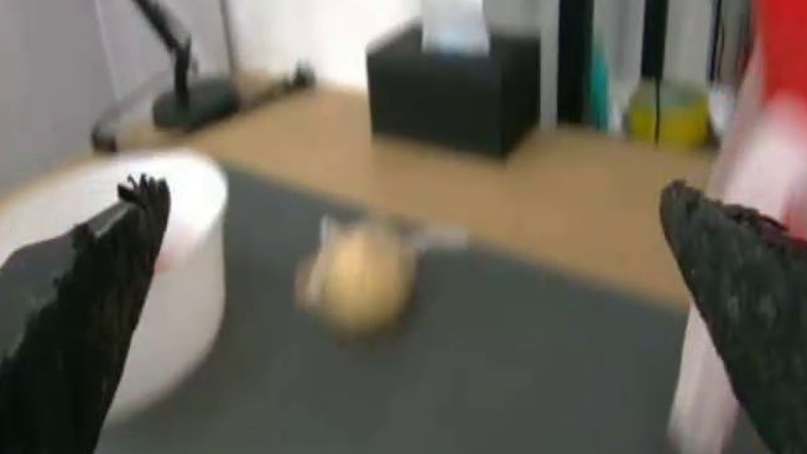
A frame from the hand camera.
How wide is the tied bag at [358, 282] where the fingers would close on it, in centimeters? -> 9.2
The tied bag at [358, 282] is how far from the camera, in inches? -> 20.6
